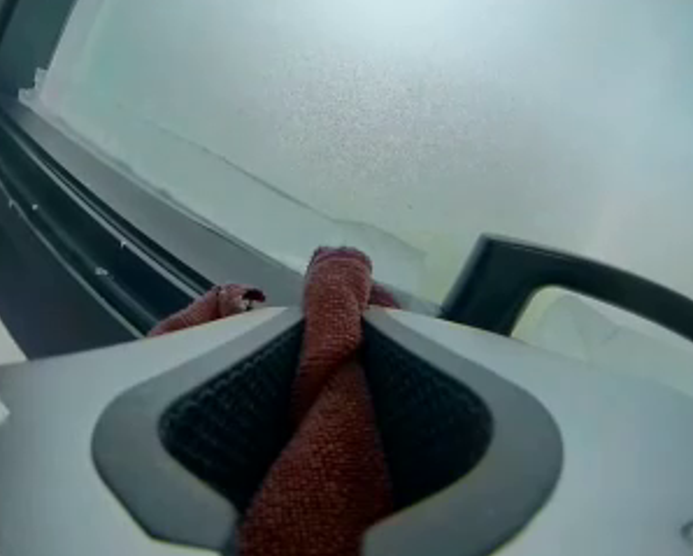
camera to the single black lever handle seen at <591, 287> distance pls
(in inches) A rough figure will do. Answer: 5 inches or so.
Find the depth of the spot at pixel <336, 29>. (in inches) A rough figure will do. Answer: The spot at pixel <336, 29> sits about 6 inches away.
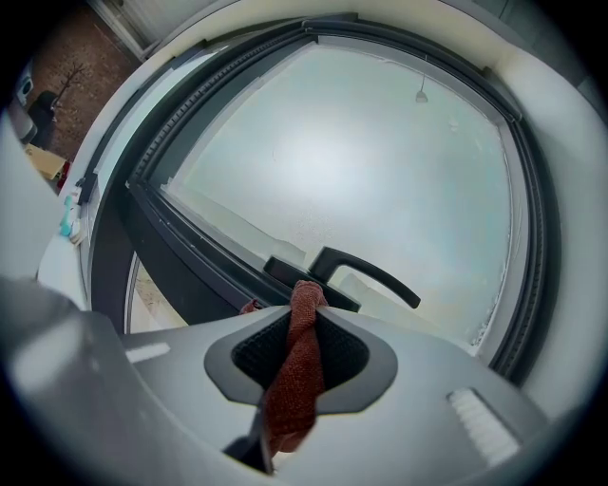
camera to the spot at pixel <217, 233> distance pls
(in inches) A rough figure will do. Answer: 8 inches or so.
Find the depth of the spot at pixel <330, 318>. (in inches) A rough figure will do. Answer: The spot at pixel <330, 318> sits about 3 inches away.
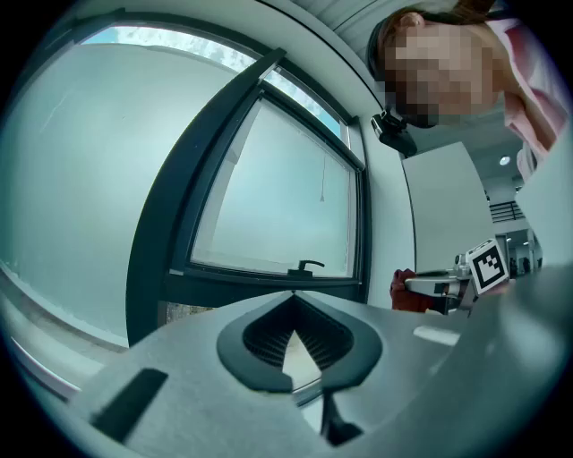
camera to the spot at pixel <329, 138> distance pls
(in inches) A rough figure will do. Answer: 26 inches or so.
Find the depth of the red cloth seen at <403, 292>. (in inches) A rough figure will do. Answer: The red cloth seen at <403, 292> sits about 8 inches away.
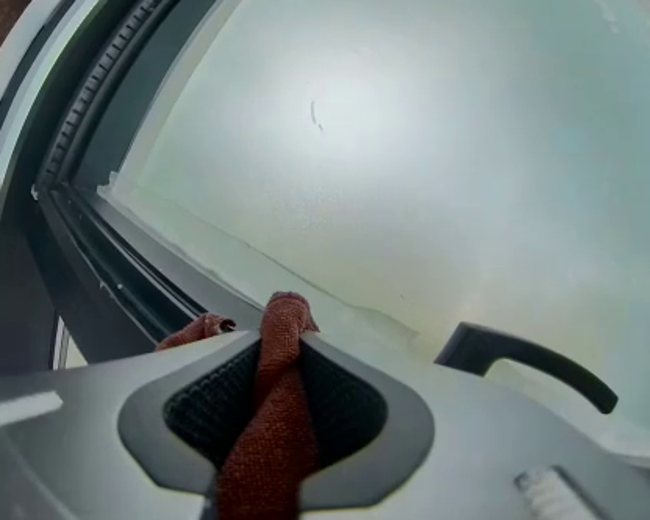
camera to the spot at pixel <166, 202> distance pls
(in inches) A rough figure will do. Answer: 8 inches or so.
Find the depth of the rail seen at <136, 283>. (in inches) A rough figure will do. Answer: The rail seen at <136, 283> sits about 5 inches away.
